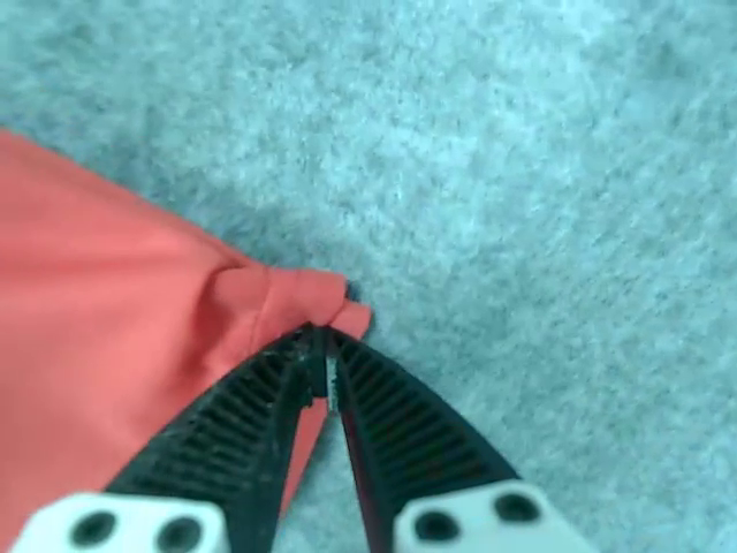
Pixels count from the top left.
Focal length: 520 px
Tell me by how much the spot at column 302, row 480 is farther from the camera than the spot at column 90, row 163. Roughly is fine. 3 cm.
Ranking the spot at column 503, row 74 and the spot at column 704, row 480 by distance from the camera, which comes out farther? The spot at column 704, row 480.
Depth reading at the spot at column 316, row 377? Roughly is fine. 12 cm.
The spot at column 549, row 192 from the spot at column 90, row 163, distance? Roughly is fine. 11 cm.
